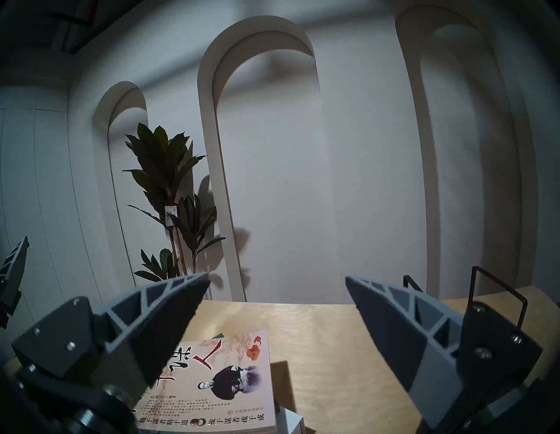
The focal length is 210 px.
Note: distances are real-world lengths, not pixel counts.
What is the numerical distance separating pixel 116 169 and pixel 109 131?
0.406m

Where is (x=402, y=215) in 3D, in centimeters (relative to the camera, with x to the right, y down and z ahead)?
(70.6, -0.9, 115.2)

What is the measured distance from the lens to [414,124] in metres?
1.054

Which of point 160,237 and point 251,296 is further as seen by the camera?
point 160,237

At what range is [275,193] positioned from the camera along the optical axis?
1.521 meters

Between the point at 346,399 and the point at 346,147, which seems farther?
the point at 346,147

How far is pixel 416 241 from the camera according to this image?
1151 mm

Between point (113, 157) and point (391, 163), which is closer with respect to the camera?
point (391, 163)

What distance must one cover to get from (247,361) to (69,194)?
271.4cm

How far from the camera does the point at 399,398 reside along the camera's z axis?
229mm

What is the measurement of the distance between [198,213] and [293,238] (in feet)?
2.239

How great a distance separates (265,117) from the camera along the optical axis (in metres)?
1.454

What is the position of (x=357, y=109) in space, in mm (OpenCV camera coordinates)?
(452, -600, 1130)

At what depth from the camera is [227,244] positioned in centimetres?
155.6

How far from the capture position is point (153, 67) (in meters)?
1.424

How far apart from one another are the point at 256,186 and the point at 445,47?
63.19 inches

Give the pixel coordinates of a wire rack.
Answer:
(497, 290)

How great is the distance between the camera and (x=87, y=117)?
5.595 feet
